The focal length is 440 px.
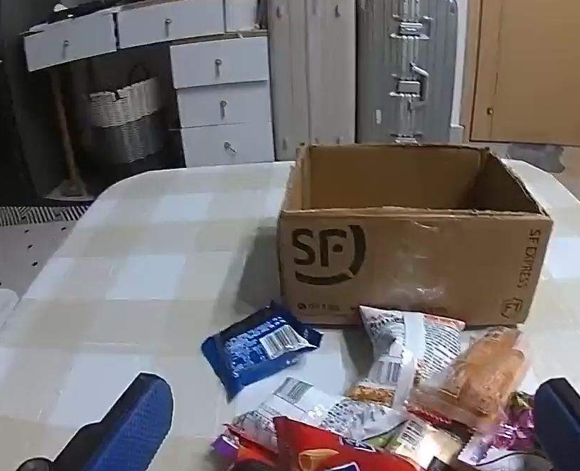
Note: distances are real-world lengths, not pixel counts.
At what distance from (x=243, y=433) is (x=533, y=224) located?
0.772ft

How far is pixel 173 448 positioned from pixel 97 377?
3.99 inches

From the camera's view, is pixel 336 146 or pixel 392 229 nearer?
pixel 392 229

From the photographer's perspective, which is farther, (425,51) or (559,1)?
(559,1)

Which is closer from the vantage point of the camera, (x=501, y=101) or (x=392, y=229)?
(x=392, y=229)

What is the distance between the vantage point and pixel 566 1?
5.587 ft

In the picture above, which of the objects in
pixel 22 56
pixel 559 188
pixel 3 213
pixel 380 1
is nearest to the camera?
pixel 559 188

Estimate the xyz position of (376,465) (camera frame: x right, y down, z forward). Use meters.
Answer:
(0.033, 0.094, 0.156)

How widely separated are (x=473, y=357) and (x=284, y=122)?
1.476 meters

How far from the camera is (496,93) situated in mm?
2014

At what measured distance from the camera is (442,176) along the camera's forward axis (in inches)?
16.49

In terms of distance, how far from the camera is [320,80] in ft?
4.986

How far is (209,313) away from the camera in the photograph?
1.233 ft

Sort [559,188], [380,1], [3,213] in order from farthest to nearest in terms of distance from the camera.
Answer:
[3,213]
[380,1]
[559,188]

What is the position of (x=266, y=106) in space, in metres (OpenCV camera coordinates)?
(-0.097, -0.491, 1.605)

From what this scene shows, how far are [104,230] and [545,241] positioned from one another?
497mm

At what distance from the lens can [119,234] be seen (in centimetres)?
51.6

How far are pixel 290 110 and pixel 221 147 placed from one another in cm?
32.2

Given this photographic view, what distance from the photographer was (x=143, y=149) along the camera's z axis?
5.821ft

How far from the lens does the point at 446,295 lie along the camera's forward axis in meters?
0.307

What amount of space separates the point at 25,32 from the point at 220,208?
1612mm

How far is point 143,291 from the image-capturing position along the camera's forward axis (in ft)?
1.345

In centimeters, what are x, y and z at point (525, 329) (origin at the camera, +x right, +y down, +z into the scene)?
(19.4, 7.8, 31.6)
